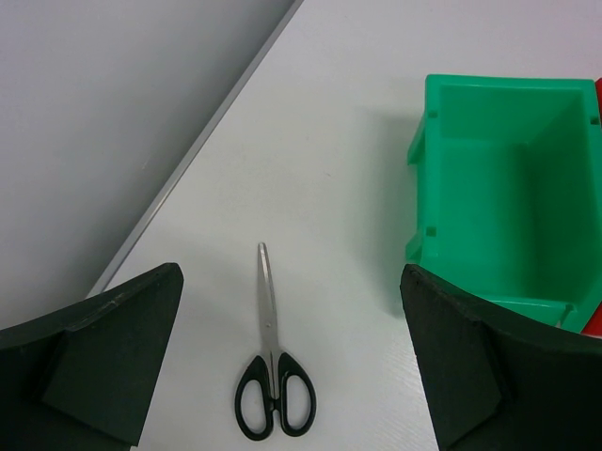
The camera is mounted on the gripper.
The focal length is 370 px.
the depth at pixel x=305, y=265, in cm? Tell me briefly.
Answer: Along the camera's viewing axis, pixel x=305, y=265 is 31.9 cm out.
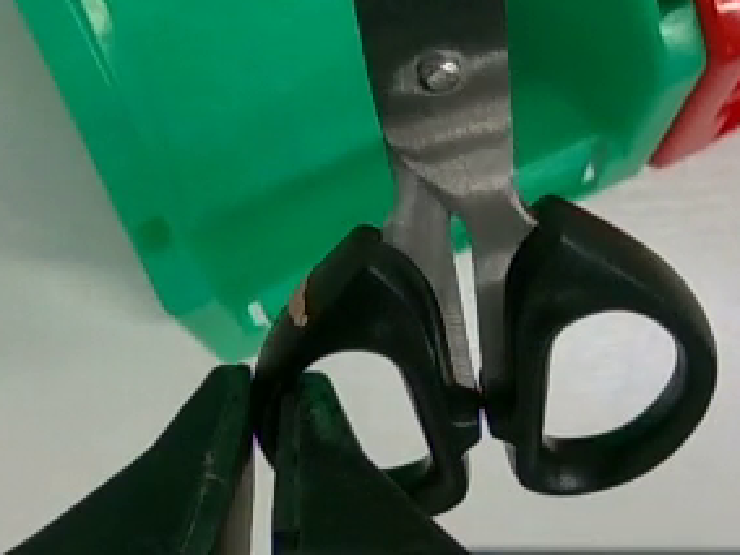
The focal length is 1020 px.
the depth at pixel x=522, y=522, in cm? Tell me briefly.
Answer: Along the camera's viewing axis, pixel x=522, y=522 is 33.5 cm out.
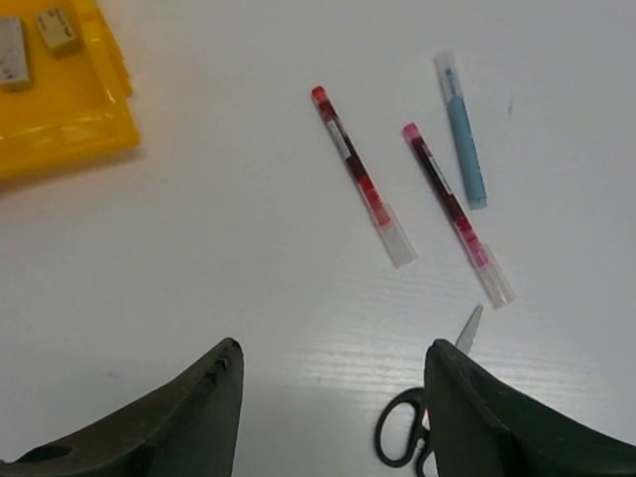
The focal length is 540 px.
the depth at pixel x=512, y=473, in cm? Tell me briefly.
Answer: Along the camera's viewing axis, pixel x=512, y=473 is 7.2 cm out.
